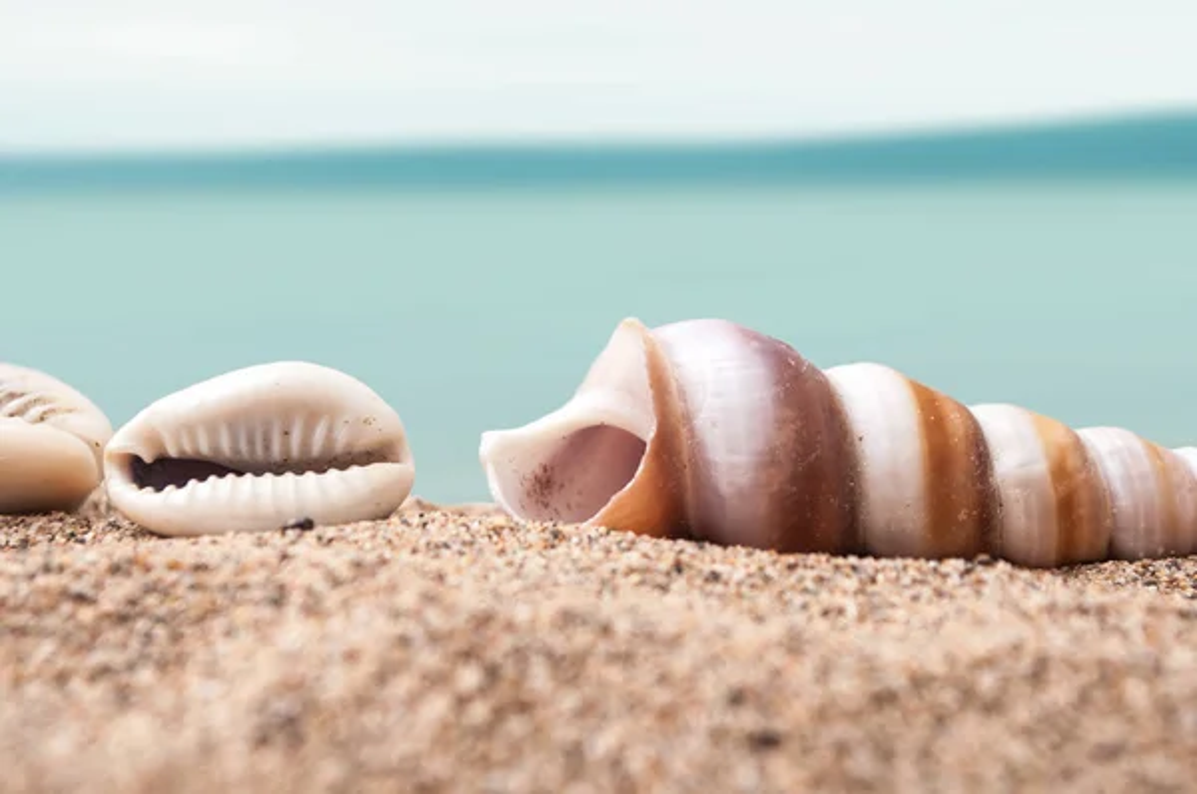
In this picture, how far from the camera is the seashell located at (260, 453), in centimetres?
approx. 12.9 cm
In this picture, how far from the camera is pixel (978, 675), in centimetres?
approx. 9.2 cm
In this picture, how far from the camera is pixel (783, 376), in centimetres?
approx. 12.0 cm
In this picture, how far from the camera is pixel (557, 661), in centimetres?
approx. 9.0 cm
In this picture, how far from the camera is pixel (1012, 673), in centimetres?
approx. 9.2 cm
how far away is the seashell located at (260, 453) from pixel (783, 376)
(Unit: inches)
approx. 1.3 in
